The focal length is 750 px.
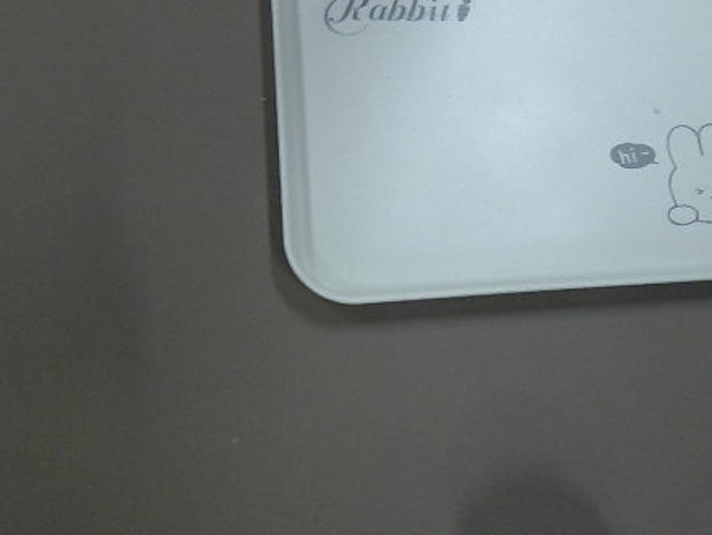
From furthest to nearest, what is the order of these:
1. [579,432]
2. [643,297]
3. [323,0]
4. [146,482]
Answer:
[323,0]
[643,297]
[579,432]
[146,482]

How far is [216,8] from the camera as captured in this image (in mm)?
423

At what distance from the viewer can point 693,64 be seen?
1.483ft

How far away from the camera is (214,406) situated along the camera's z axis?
36.2 centimetres

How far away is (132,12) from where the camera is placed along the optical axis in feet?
1.366

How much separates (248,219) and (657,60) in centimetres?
26.6

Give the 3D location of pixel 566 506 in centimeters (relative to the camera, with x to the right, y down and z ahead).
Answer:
(10.4, 11.8, 36.7)

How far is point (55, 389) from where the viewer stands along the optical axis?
35.6 cm

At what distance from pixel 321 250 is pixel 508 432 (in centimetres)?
13.2

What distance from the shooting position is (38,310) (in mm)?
365

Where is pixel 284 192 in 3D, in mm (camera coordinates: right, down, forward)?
(-36, -38, 386)

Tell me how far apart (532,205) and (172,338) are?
202 mm

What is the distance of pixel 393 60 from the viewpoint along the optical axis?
1.398 ft

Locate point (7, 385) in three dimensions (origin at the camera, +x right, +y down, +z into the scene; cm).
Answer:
(-15.7, 5.3, 35.4)

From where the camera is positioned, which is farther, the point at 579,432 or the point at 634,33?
the point at 634,33

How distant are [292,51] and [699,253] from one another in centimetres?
25.5

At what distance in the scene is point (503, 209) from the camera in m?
0.408

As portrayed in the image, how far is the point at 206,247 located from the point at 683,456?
267 millimetres

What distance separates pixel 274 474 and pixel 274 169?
0.154 meters

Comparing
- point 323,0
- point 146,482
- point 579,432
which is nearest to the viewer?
point 146,482

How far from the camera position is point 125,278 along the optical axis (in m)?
0.374

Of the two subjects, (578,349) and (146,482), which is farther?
(578,349)

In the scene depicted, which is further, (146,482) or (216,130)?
(216,130)
